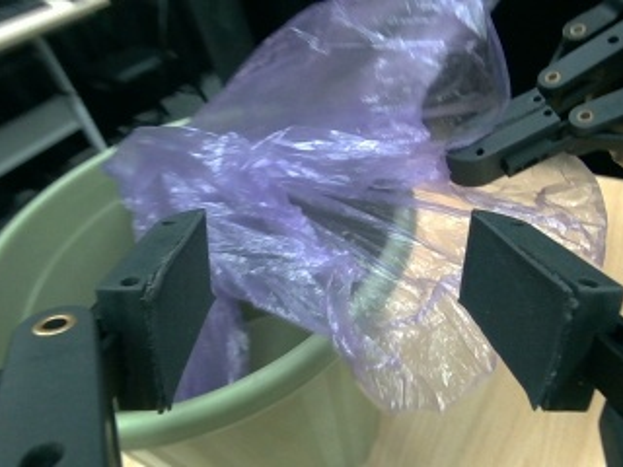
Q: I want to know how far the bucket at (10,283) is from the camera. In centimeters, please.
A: 21.3 cm
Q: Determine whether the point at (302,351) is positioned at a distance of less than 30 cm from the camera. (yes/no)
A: yes
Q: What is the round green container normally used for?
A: It is normally used for holding trash.
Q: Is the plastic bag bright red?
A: No, it's purple.
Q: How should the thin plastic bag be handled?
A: Grip it firmly but pull gently so the thin plastic doesn't tear.
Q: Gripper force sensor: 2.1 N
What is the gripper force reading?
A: The gripper force sensor reads 2.1 N.
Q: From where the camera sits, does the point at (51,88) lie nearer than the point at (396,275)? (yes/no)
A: no
